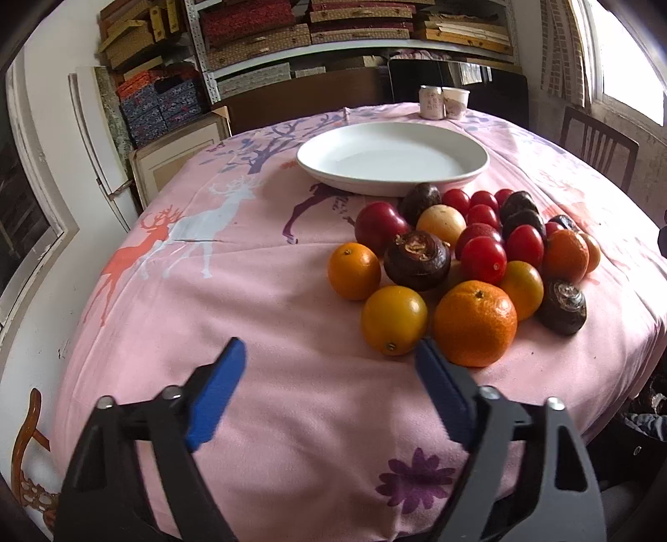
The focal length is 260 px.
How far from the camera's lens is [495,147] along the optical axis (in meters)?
0.355

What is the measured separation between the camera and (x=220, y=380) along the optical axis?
8.5 cm

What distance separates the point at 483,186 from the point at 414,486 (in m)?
0.312

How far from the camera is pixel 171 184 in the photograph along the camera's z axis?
449 mm

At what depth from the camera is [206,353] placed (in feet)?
0.508

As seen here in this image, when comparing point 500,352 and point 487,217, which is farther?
point 487,217

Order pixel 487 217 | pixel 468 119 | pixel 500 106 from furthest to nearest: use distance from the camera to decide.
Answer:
pixel 500 106, pixel 468 119, pixel 487 217

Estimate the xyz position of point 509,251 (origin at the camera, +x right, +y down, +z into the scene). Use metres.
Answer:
(0.123, -0.016, 0.145)

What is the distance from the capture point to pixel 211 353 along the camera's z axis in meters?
0.154

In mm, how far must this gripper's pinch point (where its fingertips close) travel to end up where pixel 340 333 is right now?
23

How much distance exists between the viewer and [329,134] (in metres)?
0.372

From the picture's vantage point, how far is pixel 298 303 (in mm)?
178

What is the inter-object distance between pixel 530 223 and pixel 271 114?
4.398 feet

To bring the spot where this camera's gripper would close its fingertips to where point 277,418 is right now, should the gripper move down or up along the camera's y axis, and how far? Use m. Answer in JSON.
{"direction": "down", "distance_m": 0.039}

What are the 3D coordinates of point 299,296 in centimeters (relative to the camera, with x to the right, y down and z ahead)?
(-2.2, 1.6, 18.4)

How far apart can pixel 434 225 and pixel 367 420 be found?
14.2cm

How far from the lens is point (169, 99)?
3.284 ft

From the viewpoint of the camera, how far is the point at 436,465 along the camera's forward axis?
7.9cm

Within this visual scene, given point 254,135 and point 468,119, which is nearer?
point 468,119

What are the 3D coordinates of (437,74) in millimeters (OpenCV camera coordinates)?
(1126, -2097, 1901)

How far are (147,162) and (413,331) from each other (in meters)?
1.586

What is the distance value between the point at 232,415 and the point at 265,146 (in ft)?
1.773

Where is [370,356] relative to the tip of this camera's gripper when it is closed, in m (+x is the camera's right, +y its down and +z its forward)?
(0.022, 0.010, 0.005)

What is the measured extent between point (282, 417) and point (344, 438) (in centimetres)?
3.4

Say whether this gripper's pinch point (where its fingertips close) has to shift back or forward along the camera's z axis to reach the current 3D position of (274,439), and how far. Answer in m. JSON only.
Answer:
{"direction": "back", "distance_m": 0.026}

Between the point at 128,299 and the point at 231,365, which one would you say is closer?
the point at 231,365

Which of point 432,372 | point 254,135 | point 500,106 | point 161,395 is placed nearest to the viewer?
point 161,395
